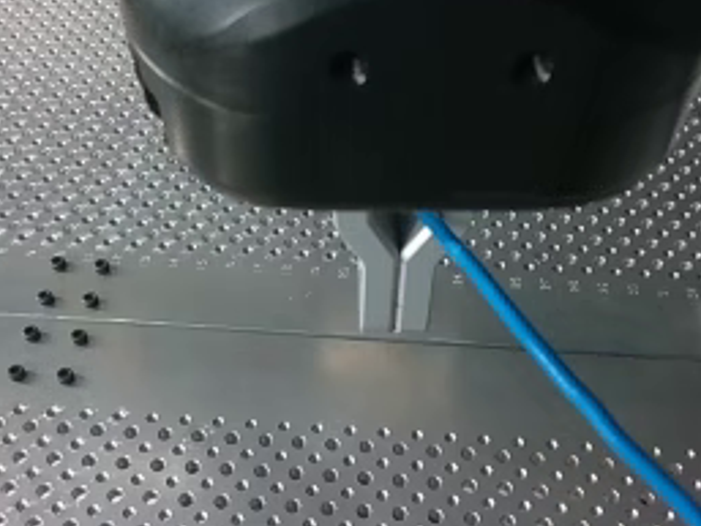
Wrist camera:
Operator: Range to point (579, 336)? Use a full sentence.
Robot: In this image, the depth of point (579, 336) is roughly 54.8 centimetres.
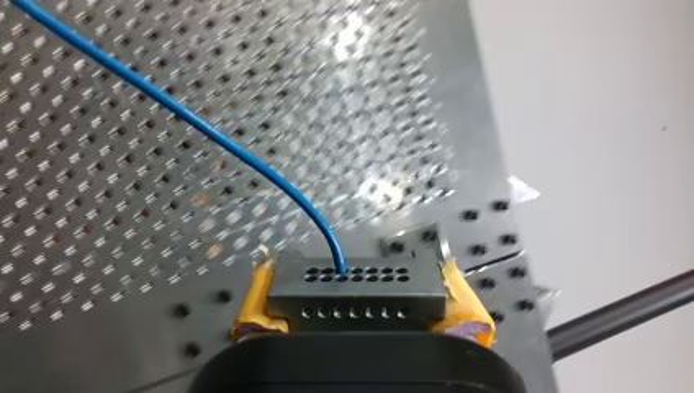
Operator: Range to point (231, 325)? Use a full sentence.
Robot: In this image, the depth of point (231, 325) is roughly 37.0 centimetres.
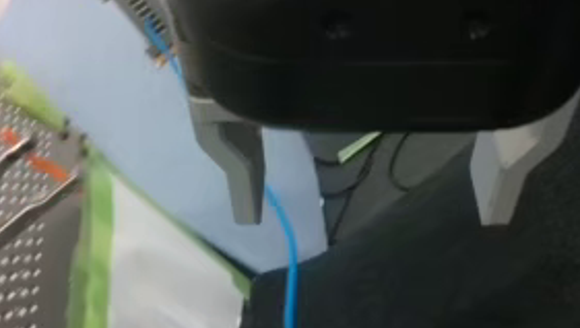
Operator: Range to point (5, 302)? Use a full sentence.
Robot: In this image, the depth of point (5, 302) is roughly 44.6 centimetres.
